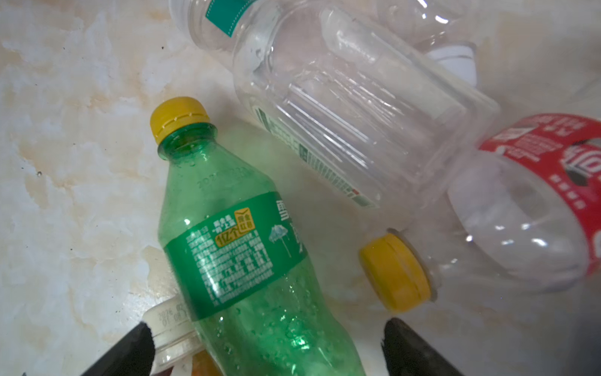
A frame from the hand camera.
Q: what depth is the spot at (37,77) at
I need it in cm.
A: 16.6 centimetres.
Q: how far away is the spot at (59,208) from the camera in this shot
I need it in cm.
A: 15.4 centimetres.
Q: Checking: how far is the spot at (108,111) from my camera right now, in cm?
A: 16.3 centimetres.
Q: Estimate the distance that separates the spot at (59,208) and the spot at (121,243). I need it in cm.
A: 5.3 centimetres.
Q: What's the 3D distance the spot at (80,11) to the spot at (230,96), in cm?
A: 13.9 centimetres.
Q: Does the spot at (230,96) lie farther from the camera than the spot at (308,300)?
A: Yes.
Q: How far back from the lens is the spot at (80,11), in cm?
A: 17.3 centimetres.
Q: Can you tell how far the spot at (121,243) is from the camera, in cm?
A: 15.2 centimetres.
